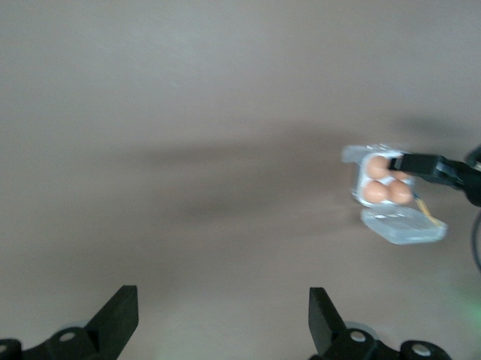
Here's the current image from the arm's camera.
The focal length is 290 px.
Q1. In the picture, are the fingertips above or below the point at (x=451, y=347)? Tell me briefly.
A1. The fingertips appear above the point at (x=451, y=347) in the picture.

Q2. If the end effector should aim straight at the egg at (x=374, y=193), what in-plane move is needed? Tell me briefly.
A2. Roughly 9.5 inches to the right and 0.6 inches up.

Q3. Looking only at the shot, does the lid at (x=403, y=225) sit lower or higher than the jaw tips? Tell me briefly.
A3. The lid at (x=403, y=225) is higher in the shot.

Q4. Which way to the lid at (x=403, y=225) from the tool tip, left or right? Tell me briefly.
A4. Right for the lid at (x=403, y=225).

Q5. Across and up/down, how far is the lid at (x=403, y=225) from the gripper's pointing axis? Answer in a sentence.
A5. Aligning the claw with the lid at (x=403, y=225) in the end effector's frame takes 10.9 inches to the right and 1.4 inches down.

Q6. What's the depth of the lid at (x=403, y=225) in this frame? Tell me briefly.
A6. Approximately 19.0 inches.

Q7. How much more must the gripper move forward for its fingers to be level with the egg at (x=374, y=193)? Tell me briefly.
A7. 13.8 inches ahead.

